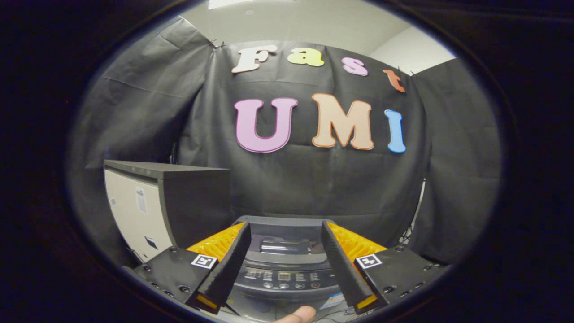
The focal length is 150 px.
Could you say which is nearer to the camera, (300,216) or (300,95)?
(300,95)

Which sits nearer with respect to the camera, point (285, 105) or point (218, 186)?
point (218, 186)

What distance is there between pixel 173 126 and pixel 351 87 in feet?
3.158

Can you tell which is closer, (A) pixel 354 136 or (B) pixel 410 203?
(A) pixel 354 136

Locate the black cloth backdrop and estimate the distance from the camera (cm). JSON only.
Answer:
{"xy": [314, 180], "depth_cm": 68.1}

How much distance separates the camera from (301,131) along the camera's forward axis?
648 mm

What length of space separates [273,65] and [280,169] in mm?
673

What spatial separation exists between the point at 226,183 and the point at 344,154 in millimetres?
530

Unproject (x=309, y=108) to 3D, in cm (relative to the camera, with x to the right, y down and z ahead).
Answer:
(8.7, -31.6, 63.7)

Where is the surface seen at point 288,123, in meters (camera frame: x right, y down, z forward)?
(-0.014, -0.229, 0.642)

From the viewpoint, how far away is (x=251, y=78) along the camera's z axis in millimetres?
629

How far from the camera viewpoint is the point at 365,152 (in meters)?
0.670

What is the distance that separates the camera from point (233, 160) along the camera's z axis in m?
0.676

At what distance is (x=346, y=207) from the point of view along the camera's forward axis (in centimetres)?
69.7

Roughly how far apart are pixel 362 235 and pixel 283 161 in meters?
0.669

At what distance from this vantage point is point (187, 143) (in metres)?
0.606

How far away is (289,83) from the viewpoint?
0.634 m

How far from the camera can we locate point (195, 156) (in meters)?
0.624

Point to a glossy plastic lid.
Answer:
(287,264)
